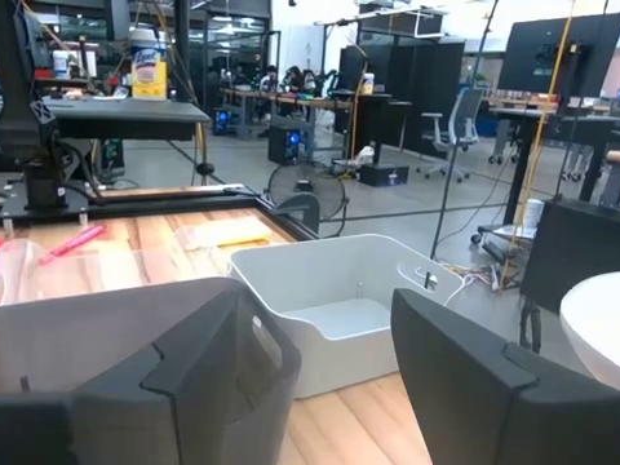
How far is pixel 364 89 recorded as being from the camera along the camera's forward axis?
187.40 inches

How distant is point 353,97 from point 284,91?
35.65 inches

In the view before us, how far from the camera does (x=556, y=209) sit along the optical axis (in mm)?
2236

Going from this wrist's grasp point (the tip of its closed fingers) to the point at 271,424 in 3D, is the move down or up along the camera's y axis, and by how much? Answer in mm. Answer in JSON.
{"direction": "down", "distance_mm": 98}

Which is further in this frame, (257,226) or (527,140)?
(527,140)

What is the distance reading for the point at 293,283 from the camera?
1.506 ft

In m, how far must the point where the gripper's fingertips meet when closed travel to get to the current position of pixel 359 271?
0.40

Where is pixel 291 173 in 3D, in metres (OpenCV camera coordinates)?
(-0.161, -0.477, 3.404)

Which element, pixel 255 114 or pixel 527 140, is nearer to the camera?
pixel 527 140

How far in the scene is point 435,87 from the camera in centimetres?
467.7

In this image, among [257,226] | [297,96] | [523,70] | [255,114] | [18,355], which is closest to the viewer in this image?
[18,355]

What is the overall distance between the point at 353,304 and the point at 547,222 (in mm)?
2145

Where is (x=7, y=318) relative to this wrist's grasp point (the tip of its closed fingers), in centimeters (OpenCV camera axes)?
(-21.8, 4.2, 17.0)

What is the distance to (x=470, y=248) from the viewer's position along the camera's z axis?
3279mm

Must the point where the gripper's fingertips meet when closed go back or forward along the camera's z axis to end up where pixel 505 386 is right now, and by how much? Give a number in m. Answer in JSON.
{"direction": "back", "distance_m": 0.046}

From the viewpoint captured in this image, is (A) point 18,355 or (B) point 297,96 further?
(B) point 297,96

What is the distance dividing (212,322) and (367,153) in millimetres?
5124

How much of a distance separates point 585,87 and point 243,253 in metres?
2.75

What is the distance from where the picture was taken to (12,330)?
0.28 m

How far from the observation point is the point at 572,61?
8.181 feet

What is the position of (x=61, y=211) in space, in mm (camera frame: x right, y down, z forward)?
(-408, -35, 654)

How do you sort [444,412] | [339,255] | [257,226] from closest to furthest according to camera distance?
[444,412] < [339,255] < [257,226]

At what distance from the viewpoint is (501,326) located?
2.24 meters

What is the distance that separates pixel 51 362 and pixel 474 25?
16.417 ft

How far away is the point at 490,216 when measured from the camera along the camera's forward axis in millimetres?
4081

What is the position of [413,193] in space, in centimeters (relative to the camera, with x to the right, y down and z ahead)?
(113.9, -43.7, 474.0)

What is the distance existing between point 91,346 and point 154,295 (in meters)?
0.06
